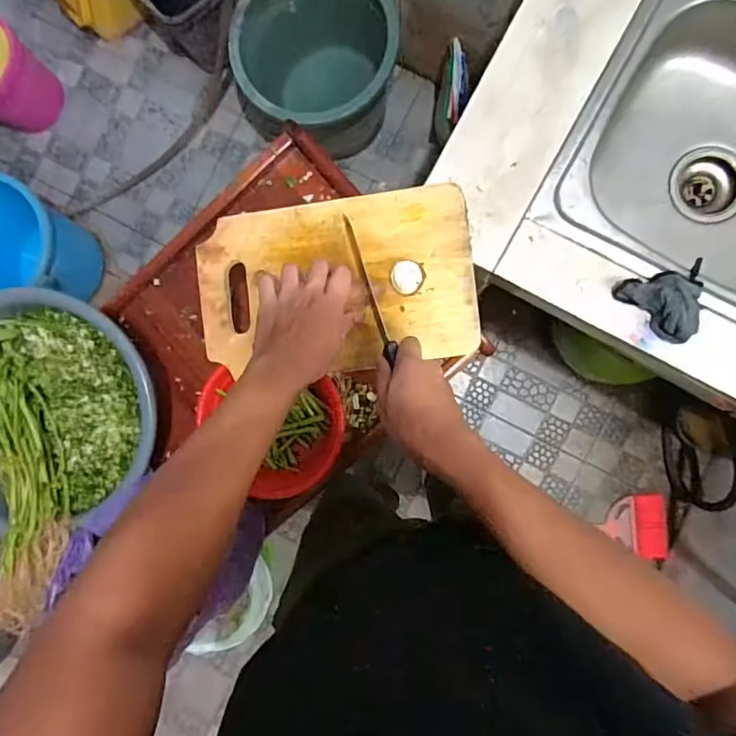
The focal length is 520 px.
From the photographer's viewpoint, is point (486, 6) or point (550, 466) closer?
point (486, 6)

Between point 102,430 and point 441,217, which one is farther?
point 102,430

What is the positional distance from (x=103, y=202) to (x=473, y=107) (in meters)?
1.121

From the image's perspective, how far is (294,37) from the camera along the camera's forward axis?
1208 millimetres

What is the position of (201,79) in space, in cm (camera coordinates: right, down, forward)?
(-44.4, -77.0, 139.9)

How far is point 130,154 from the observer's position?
1407mm

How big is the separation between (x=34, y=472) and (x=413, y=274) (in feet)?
1.743

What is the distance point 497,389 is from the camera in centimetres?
132.3

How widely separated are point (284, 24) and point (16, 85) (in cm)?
68.6

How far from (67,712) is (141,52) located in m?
1.602

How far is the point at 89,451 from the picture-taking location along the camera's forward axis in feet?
2.321

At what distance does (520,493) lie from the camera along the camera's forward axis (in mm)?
383

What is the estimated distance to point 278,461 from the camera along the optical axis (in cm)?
75.9

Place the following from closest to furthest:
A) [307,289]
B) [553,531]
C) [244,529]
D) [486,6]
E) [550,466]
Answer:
[553,531]
[307,289]
[244,529]
[486,6]
[550,466]

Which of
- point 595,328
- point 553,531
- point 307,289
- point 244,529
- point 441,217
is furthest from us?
point 244,529

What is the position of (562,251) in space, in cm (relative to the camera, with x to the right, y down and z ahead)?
(24.3, -14.5, 65.5)

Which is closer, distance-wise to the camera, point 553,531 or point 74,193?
point 553,531

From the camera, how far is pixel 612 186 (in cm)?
76.6

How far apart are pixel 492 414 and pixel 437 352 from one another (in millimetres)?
824

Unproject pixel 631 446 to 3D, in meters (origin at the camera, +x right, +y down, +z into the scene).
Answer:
(0.642, 0.192, 1.281)

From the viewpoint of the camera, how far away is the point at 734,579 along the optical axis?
1033 millimetres

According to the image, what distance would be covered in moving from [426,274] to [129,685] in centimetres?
43.0

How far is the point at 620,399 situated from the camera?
4.198 feet
